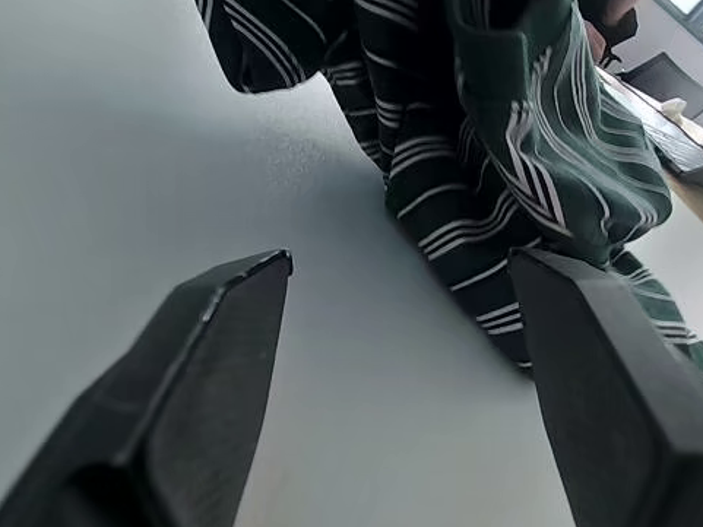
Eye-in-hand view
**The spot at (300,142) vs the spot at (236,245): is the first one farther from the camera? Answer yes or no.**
yes

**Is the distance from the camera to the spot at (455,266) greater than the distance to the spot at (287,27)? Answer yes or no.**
yes

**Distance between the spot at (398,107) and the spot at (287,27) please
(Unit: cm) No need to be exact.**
roughly 5 centimetres

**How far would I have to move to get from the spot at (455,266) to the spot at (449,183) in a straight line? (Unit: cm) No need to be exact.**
roughly 4 centimetres

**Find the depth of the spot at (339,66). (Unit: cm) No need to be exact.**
roughly 17 centimetres

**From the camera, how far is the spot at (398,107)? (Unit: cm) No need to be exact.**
roughly 16 centimetres

